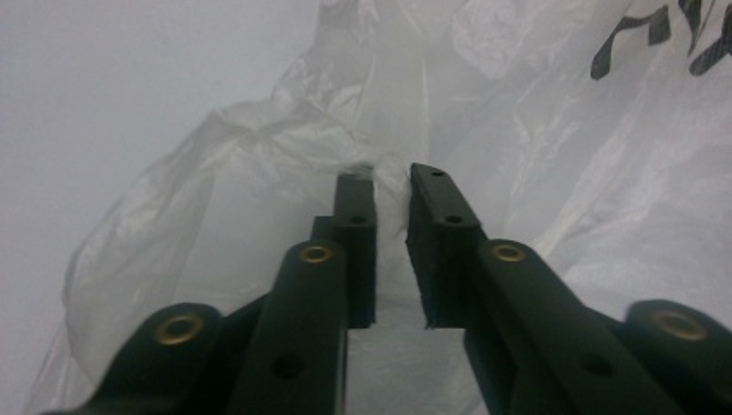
Which is farther out, pixel (149, 196) or pixel (149, 132)? -> Pixel (149, 132).
How far into the scene is pixel (21, 386), counting from the camera? -> 10.6 centimetres.
Which one is closer to the lens, pixel (258, 78) or pixel (113, 220), in this image? -> Pixel (113, 220).
Has pixel (225, 109) got more than 40 centimetres of space between it and the camera? True or false? -> False.
What is the Euclidean distance between pixel (149, 132) and pixel (225, 109)? -> 3.2 centimetres.
